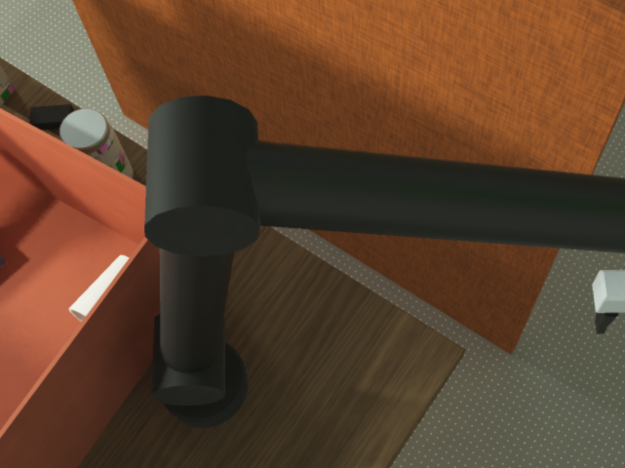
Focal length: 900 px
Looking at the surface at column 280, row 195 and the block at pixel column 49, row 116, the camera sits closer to the surface at column 280, row 195.
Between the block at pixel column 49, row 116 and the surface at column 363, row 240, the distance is 83.5 cm.
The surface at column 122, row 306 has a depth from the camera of 99.1 cm.
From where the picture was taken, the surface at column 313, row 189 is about 64.5 cm away.
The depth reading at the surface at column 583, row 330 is 195.9 cm.
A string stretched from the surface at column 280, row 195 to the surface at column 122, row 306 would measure 41.1 cm.
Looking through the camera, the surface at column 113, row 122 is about 226.7 cm away.
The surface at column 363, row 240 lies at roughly 194.7 cm from the camera.
